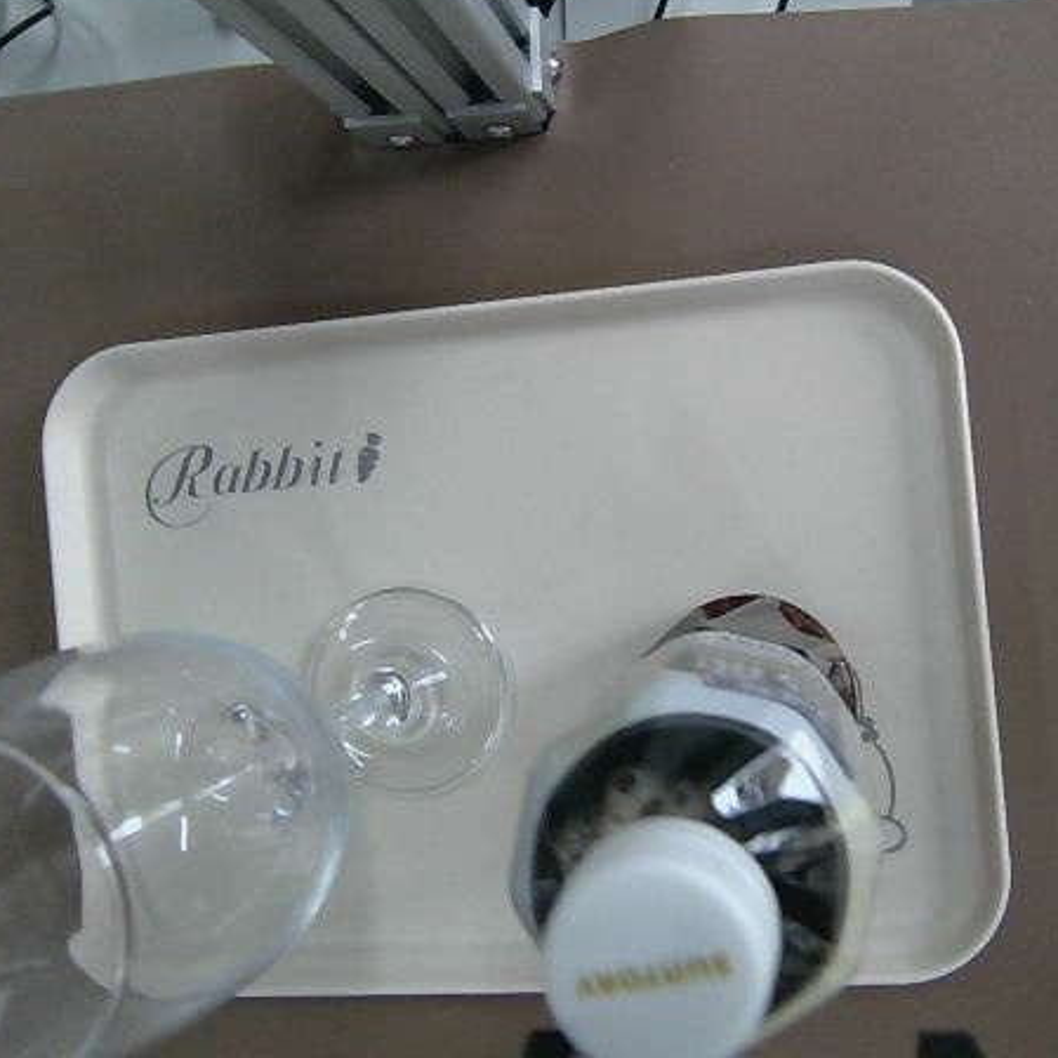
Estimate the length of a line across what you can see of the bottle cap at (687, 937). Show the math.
True size: about 3.3 cm
Endpoints: (545, 937), (781, 937)
Size in the image = 781 - 545 = 236 px
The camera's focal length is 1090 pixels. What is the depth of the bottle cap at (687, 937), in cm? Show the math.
Depth = focal length * true size / size in the image = 1090 * 3.3 / 236 = 15.2 cm
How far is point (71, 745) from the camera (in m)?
0.18
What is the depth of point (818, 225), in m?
0.35
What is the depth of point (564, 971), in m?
0.15
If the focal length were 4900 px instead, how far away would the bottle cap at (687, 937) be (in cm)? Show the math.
Depth = focal length * true size / size in the image = 4900 * 3.3 / 236 = 68.5 cm
